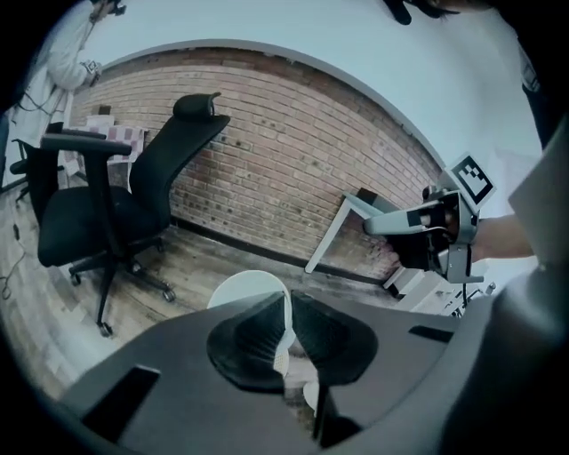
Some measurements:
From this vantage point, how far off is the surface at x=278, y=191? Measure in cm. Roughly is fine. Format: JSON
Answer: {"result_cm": 91}
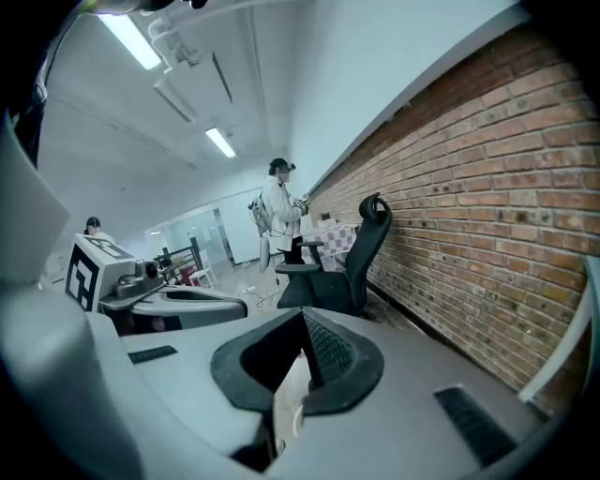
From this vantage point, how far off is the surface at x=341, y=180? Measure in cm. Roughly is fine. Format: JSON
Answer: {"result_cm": 155}
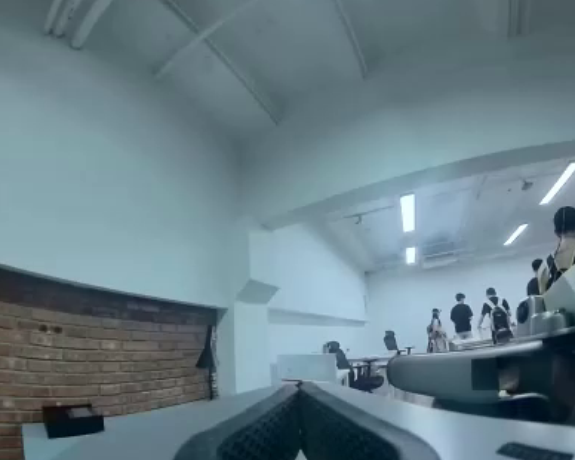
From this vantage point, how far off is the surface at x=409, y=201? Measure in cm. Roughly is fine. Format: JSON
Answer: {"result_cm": 292}
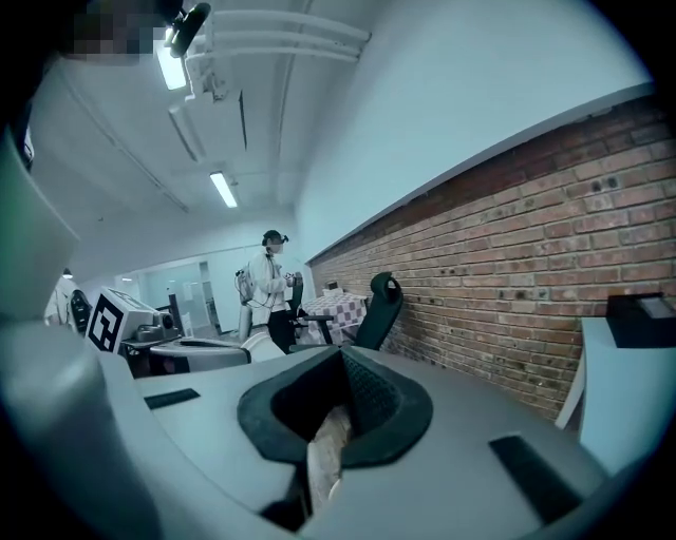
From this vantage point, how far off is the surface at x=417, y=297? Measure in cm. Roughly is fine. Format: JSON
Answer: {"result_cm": 104}
